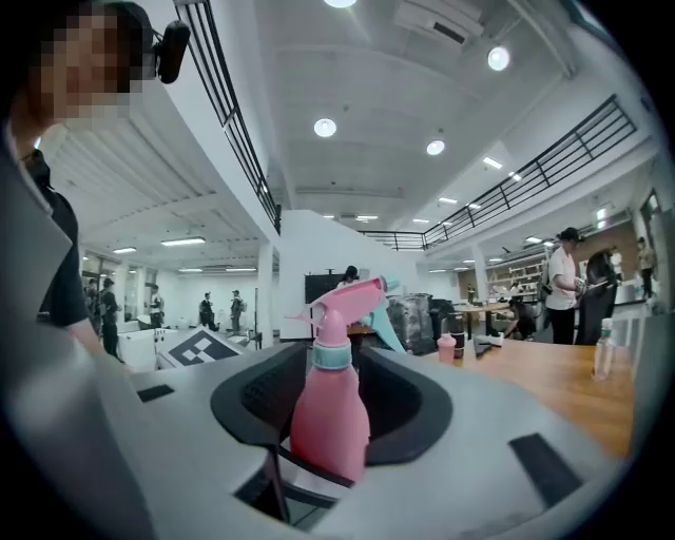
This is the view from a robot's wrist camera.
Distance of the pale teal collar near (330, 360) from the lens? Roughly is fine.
10 cm
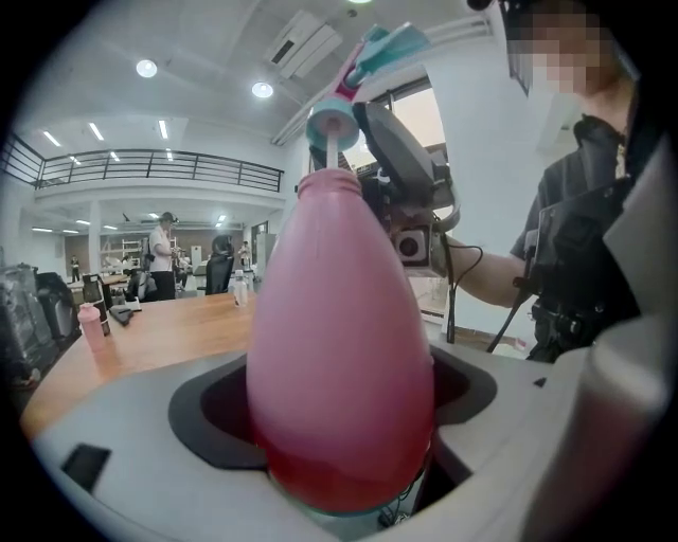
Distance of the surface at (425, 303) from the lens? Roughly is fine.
191 cm
